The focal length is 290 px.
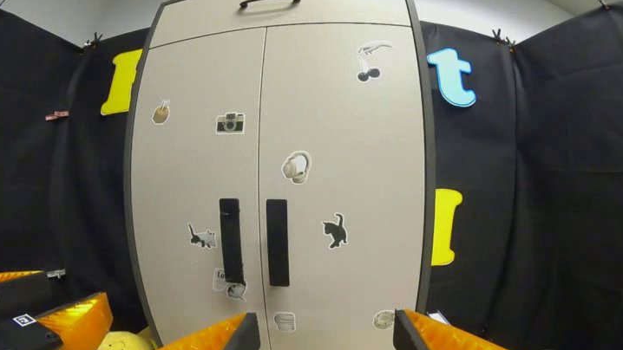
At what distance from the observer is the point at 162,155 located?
429 mm

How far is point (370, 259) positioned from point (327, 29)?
43.1 centimetres

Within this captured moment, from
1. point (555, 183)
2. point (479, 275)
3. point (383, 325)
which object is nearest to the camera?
point (383, 325)

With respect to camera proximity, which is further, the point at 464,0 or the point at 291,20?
the point at 464,0

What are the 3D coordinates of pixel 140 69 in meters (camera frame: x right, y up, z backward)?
(-0.340, 0.241, -0.436)

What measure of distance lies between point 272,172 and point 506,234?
3.106 ft

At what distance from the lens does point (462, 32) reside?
0.884 meters

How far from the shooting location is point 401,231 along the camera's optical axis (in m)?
0.386

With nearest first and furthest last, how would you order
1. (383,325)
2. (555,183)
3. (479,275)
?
1. (383,325)
2. (555,183)
3. (479,275)

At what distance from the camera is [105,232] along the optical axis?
81.8 cm

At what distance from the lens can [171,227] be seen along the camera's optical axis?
0.426 m

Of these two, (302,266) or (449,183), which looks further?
(449,183)

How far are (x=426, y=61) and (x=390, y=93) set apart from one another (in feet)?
0.311

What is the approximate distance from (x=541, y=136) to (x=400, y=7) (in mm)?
751

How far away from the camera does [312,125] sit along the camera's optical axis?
1.335 ft

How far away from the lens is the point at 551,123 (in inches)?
26.49

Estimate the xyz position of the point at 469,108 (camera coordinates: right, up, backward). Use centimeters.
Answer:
(56.6, 28.2, -86.0)

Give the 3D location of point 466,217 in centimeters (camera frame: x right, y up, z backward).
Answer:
(54.5, -16.2, -85.7)

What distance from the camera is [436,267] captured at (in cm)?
86.0

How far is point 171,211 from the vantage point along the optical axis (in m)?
0.426

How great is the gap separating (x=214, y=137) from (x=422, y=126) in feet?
1.060

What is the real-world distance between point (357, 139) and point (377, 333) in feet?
1.219

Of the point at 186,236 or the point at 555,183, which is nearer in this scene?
the point at 186,236
